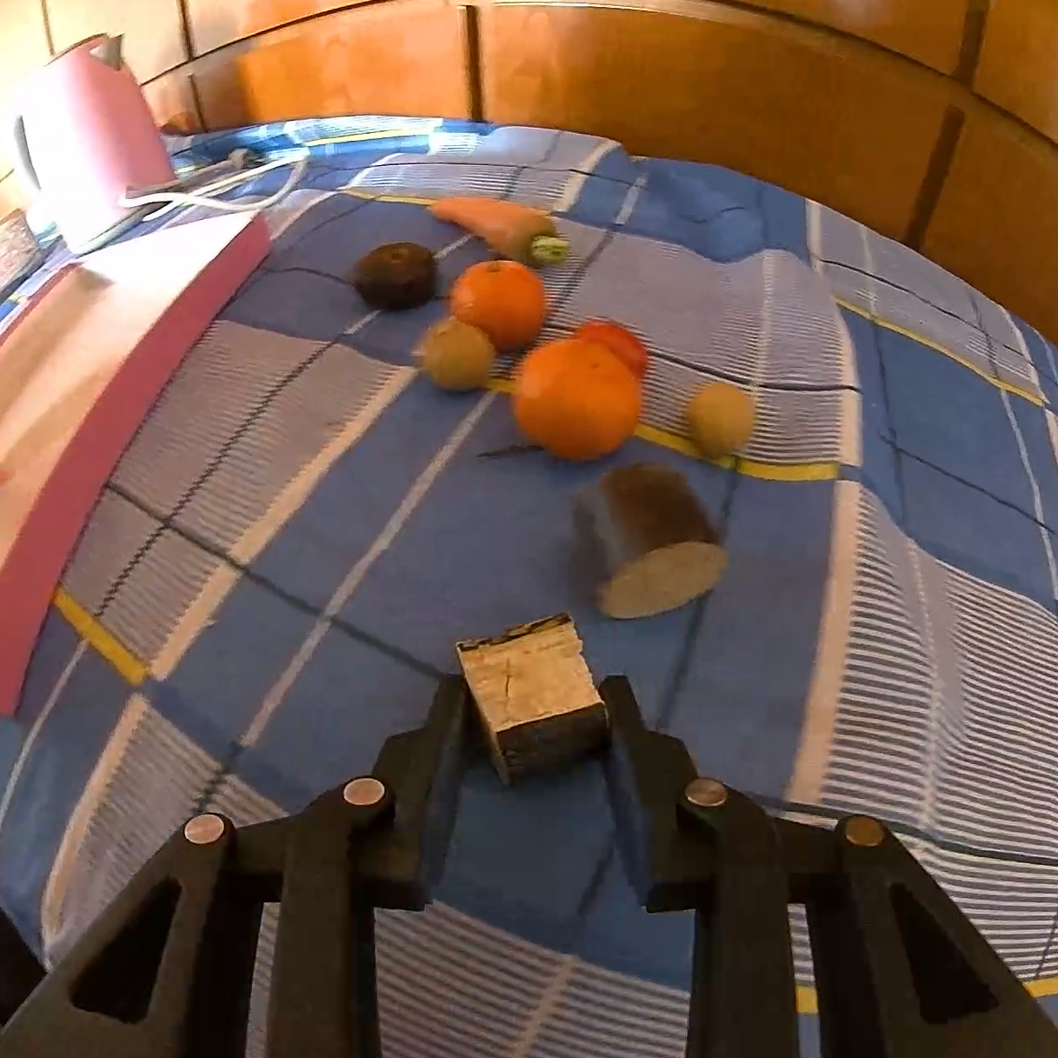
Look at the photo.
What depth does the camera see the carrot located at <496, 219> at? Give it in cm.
Approx. 24.0 centimetres.

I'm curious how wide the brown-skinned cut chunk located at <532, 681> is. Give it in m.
Approx. 0.024 metres.

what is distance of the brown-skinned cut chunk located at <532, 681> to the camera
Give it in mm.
Approx. 106 millimetres.

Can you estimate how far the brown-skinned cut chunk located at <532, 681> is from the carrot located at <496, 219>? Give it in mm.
Approx. 240 millimetres.

